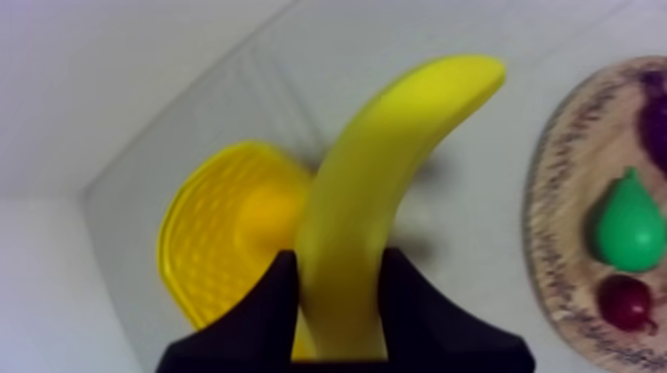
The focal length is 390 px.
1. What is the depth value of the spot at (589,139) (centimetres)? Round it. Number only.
31
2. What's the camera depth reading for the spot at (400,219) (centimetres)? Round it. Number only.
38
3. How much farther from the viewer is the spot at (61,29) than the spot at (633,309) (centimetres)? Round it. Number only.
5
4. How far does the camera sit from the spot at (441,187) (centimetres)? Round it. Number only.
37
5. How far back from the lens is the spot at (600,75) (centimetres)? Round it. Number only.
30
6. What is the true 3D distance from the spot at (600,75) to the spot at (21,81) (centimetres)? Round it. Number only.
62
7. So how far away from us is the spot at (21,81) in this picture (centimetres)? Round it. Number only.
32
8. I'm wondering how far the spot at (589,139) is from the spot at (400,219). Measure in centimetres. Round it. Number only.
21
